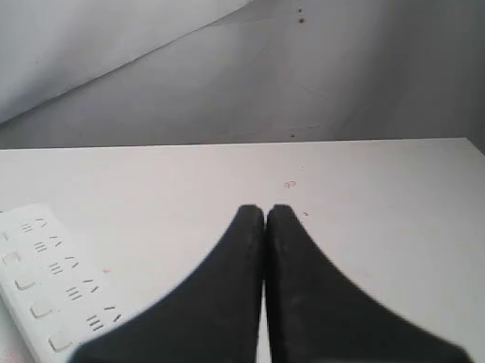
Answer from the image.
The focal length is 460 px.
[request] Check: the power strip lies to the left of the end effector? Answer yes or no.
[reply] yes
[request] How far to go forward till I'm level with the power strip? Use inches.
[reply] around 7.7 inches
[request] Looking at the wrist camera feed, what's the up/down separation between the power strip and the gripper's pointing line? Use inches.
[reply] down: 7.1 inches
